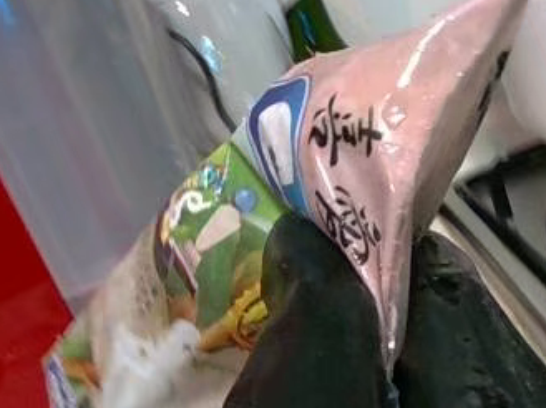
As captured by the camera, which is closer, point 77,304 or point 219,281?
point 219,281

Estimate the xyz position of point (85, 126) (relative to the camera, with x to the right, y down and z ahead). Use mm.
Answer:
(-96, -40, 347)

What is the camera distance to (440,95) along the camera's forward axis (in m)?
0.066

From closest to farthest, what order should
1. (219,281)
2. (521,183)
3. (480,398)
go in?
(480,398) → (219,281) → (521,183)

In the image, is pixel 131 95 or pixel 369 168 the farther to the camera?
pixel 131 95

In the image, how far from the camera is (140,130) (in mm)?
369

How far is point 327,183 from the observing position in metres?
0.081

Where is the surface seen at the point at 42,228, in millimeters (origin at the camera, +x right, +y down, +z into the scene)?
(-117, 12, 345)

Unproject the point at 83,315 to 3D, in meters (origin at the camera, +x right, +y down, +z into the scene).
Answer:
(-0.043, 0.026, 0.157)

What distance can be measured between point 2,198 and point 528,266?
263mm

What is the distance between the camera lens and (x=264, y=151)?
104 millimetres

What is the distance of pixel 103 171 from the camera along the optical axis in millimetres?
351

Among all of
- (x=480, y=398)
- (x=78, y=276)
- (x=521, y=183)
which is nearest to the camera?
(x=480, y=398)

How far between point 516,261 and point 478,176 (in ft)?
0.473

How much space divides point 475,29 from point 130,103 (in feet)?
1.046

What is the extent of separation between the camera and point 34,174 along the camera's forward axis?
1.116 ft

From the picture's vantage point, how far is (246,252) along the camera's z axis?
110 millimetres

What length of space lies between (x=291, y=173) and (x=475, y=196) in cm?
36.8

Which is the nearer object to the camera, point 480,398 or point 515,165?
point 480,398

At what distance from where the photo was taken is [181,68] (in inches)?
17.24

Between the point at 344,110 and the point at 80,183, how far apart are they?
287mm

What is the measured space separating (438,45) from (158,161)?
316 millimetres

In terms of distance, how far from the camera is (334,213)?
0.078 m
